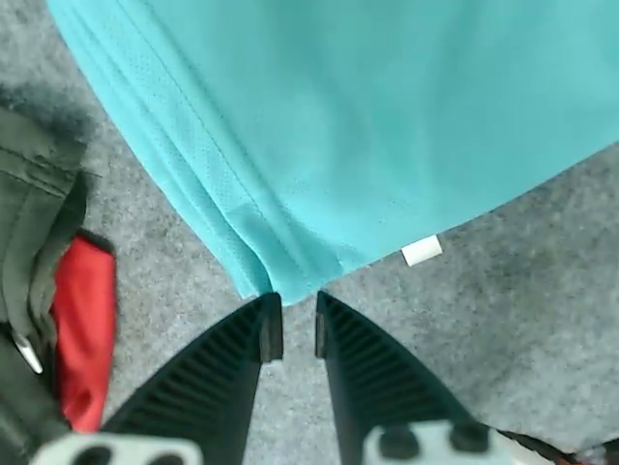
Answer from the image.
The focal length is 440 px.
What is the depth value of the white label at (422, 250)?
167 mm
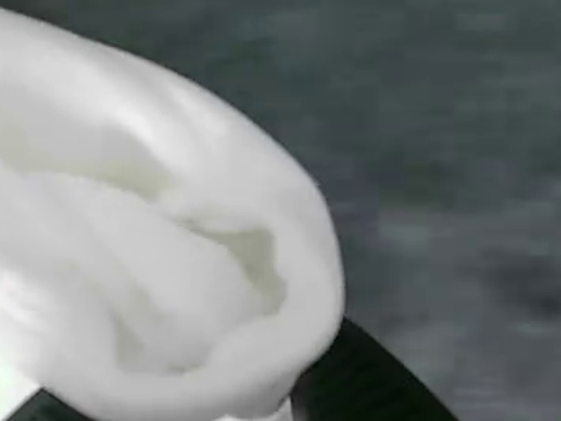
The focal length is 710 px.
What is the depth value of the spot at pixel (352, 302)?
157 mm
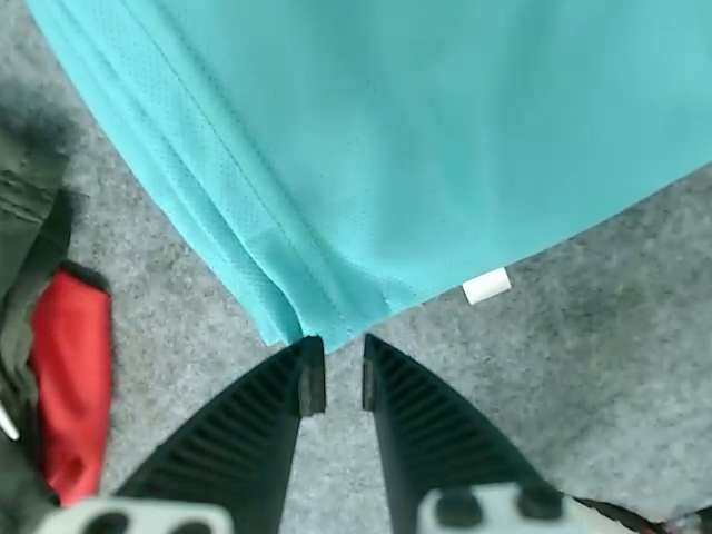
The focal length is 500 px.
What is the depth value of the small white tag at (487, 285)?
157 mm
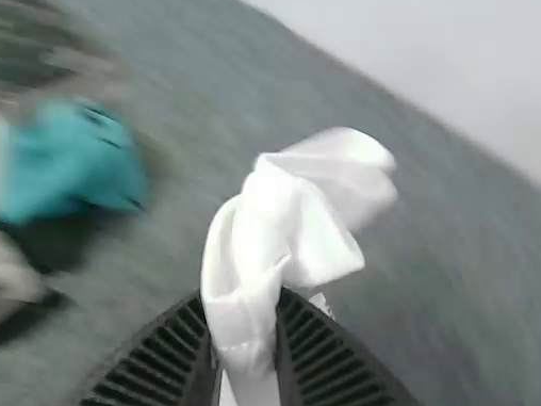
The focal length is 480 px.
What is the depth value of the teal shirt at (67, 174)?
386 mm
